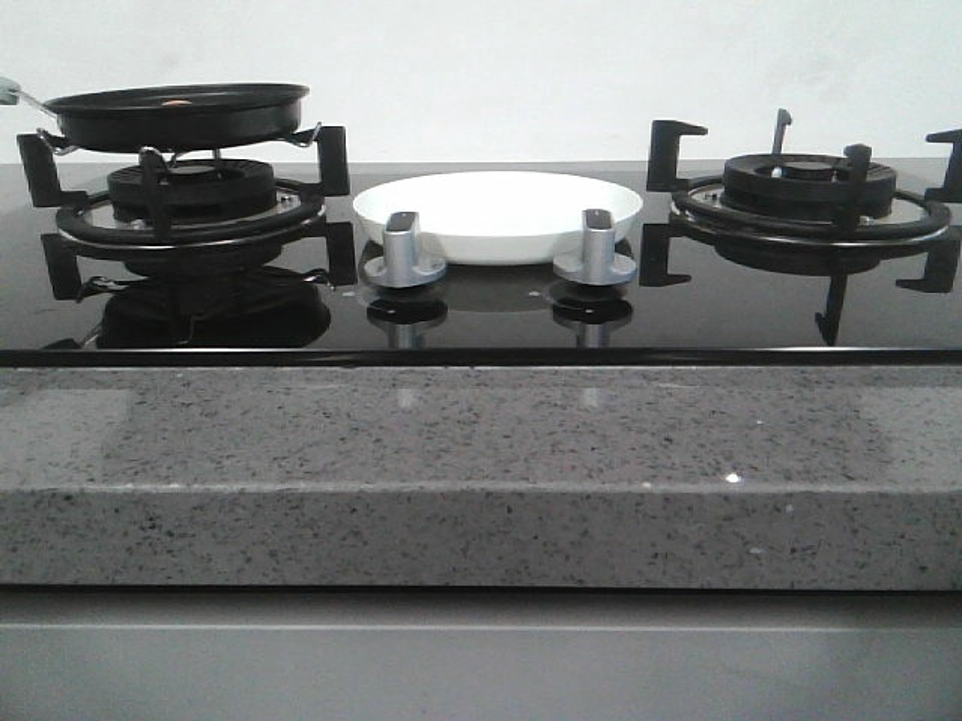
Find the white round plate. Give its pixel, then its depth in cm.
(457, 206), 55.4 cm
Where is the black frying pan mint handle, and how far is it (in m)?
(151, 117), 0.427 m
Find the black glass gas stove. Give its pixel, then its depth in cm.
(293, 262), 83.6 cm
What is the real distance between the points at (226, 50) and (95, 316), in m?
0.345
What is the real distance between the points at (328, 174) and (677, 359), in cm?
32.5
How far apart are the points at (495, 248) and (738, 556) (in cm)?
21.3
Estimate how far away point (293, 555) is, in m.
0.243
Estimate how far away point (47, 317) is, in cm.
86.4
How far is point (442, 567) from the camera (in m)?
0.244
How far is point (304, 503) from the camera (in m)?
0.235
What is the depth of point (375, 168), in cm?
79.5
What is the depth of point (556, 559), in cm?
24.2
